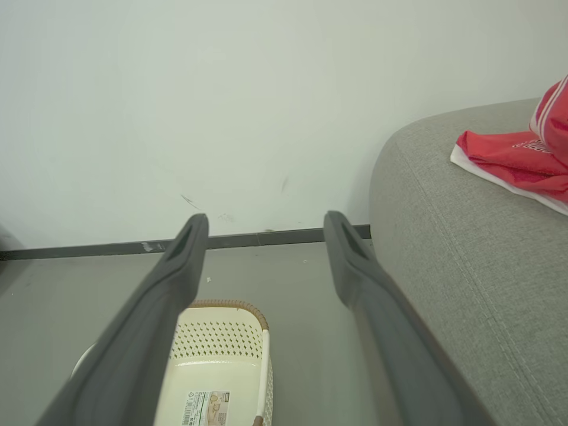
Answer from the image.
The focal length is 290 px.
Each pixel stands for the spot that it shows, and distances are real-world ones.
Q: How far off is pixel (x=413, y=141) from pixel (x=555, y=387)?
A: I get 33.2 centimetres.
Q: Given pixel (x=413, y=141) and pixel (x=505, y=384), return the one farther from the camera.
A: Pixel (x=413, y=141) is deeper.
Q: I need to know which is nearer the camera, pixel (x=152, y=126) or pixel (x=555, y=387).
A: Looks like pixel (x=555, y=387).
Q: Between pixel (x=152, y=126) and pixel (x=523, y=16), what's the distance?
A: About 66.7 centimetres, straight-line.
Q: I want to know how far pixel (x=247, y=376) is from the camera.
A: Pixel (x=247, y=376) sits about 53.2 centimetres away.
